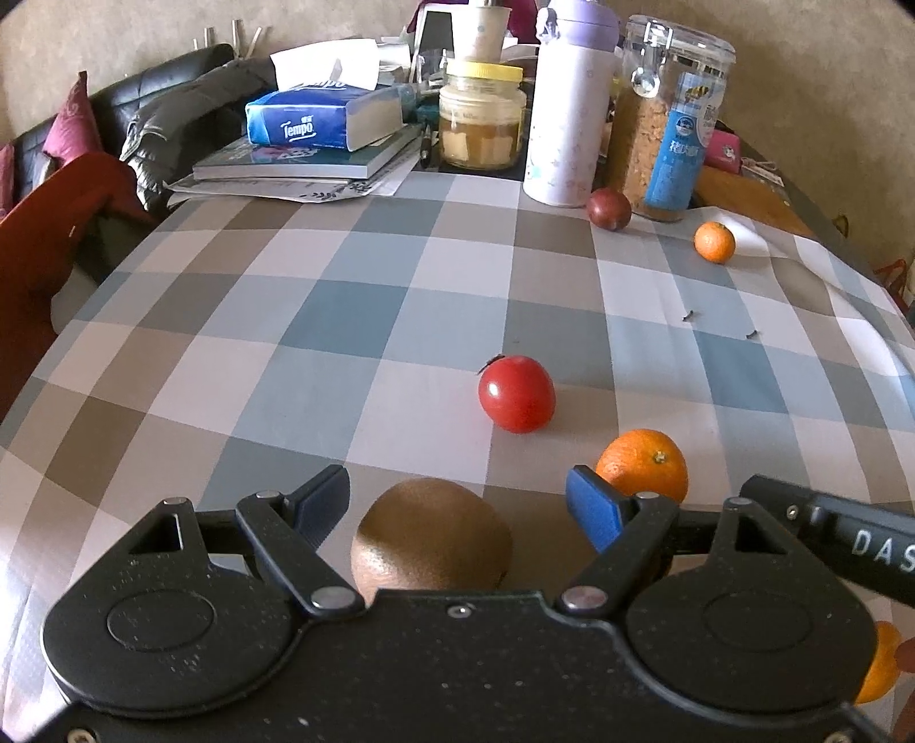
1. Suppose a drawer is sized exactly for the yellow-lidded jar. Could the red tomato at (516, 390) go in it?
yes
2. If a torch held at the camera lights two identical objects, which ends up lit more strongly, the yellow-lidded jar or the orange at (643, 460)?
the orange
3. Moving at the same steady speed straight from the camera, which could the gripper reach last, the yellow-lidded jar or the red tomato at (516, 390)?
the yellow-lidded jar
4. Which is horizontally closer to the right edge of the image, the orange at (643, 460) or the yellow-lidded jar?
the orange
5. Claim one: the red tomato at (516, 390) is longer than the yellow-lidded jar. Claim two: the red tomato at (516, 390) is shorter than the yellow-lidded jar. Which one can be rejected, claim two or claim one?
claim one
6. If the yellow-lidded jar were packed so it is in the same image column as the orange at (643, 460), would that mean pushing it left?
no
